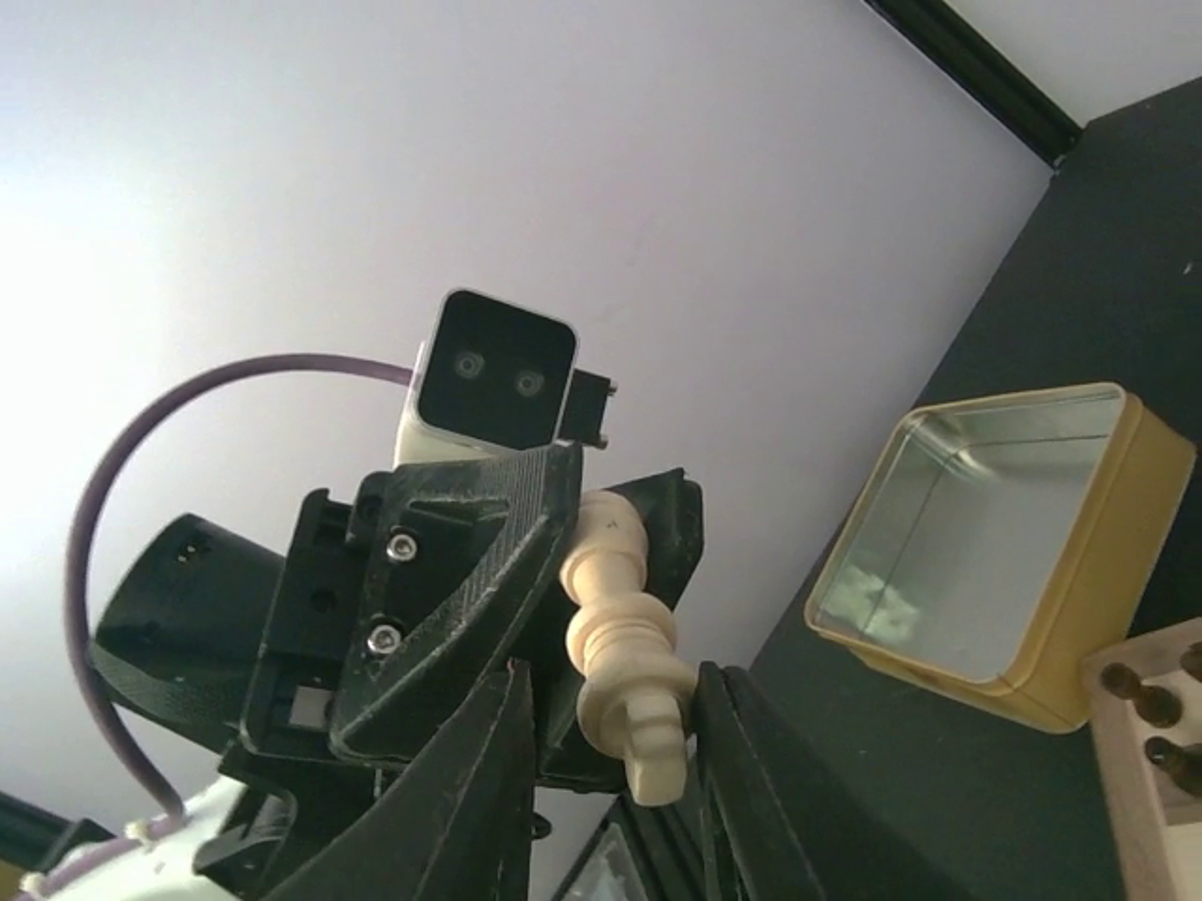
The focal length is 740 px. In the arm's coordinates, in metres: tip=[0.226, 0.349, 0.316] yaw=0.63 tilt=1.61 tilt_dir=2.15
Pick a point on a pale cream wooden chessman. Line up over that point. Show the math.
Pale cream wooden chessman: at (635, 693)
Where the gripper would land: (614, 708)
Offset right in the picture ~ 0.005 m
Offset up in the picture ~ -0.003 m
Picture right, in the arm's axes = (cos(yaw), sin(yaw)) = (cos(0.63), sin(0.63)) = (0.808, 0.589)
Picture up, in the arm's axes = (-sin(yaw), cos(yaw)) = (-0.589, 0.808)
Move = offset right * picture right + offset up * picture up = 0.005 * (0.808, 0.589) + (-0.003) * (-0.589, 0.808) = (0.006, 0.001) m
Target = tip + move = (0.226, 0.349) + (0.006, 0.001) = (0.232, 0.350) m
Distance to move = sqrt(0.006**2 + 0.001**2) = 0.006 m
Already lined up (within 0.02 m)? 0.006 < 0.02, so yes
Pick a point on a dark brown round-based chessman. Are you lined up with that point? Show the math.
Dark brown round-based chessman: at (1154, 702)
Where the gripper would land: (614, 708)
Offset right in the picture ~ 0.012 m
Offset up in the picture ~ 0.172 m
Picture right, in the arm's axes = (cos(yaw), sin(yaw)) = (cos(0.63), sin(0.63)) = (0.808, 0.589)
Picture up, in the arm's axes = (-sin(yaw), cos(yaw)) = (-0.589, 0.808)
Move = offset right * picture right + offset up * picture up = 0.012 * (0.808, 0.589) + 0.172 * (-0.589, 0.808) = (-0.092, 0.146) m
Target = tip + move = (0.226, 0.349) + (-0.092, 0.146) = (0.134, 0.495) m
Distance to move = sqrt((-0.092)**2 + 0.146**2) = 0.173 m
Lined up (within 0.02 m)? 0.173 >= 0.02, so no
